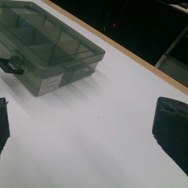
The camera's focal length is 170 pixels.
Operator: Estimate the distance from the camera to the box @ column 33, row 35. In m, please. Reply in plain English.
Robot: Its depth is about 0.255 meters.
Operator: farther from camera: the spot at pixel column 118, row 120 than the spot at pixel column 69, row 177? Reply YES or NO.
Robot: YES
Operator: What's the camera's distance to the spot at pixel column 180, row 161 in m? Reply in plain English.
Robot: 0.083 meters from the camera.
